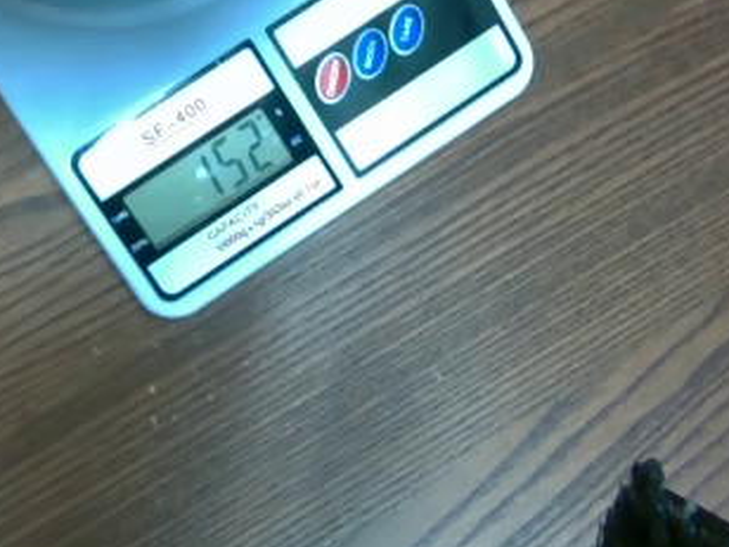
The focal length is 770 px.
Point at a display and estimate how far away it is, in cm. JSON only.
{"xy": [240, 157], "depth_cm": 24.7}
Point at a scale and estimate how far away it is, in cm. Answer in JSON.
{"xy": [226, 105], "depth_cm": 24.3}
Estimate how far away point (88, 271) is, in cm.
26.1
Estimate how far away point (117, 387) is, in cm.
26.2
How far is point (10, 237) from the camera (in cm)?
25.9
